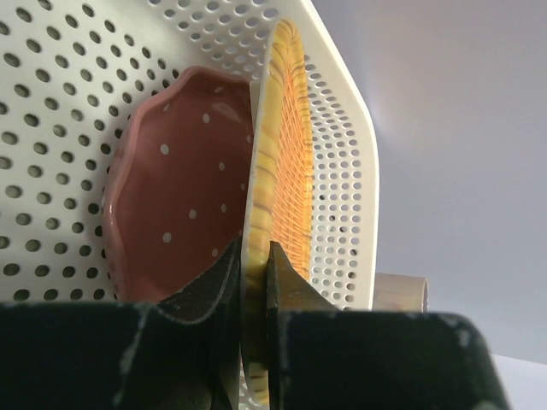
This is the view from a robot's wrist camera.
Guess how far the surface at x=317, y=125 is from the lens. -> 12.0 in.
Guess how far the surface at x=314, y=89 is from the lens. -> 9.8 in.
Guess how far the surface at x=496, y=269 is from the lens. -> 19.5 in.
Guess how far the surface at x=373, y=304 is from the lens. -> 20.3 in.
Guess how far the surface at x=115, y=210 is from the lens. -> 6.2 in.
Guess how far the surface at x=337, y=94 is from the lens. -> 10.2 in.
